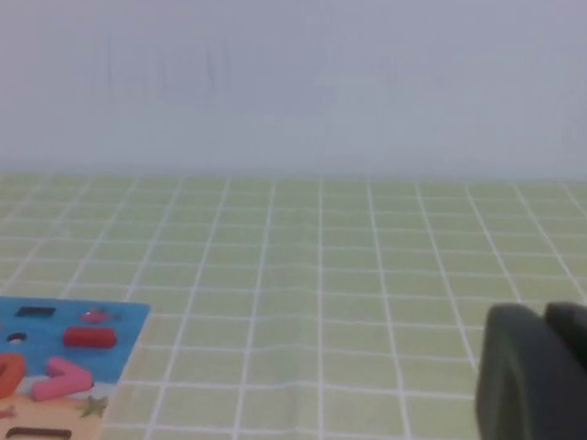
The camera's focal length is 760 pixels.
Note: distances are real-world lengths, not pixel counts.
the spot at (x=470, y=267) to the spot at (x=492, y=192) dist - 0.156m
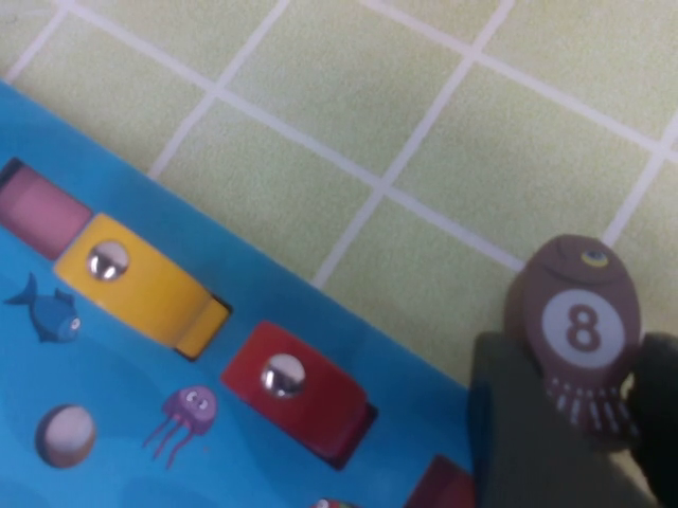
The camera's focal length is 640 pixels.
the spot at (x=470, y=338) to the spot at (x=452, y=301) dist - 0.009m
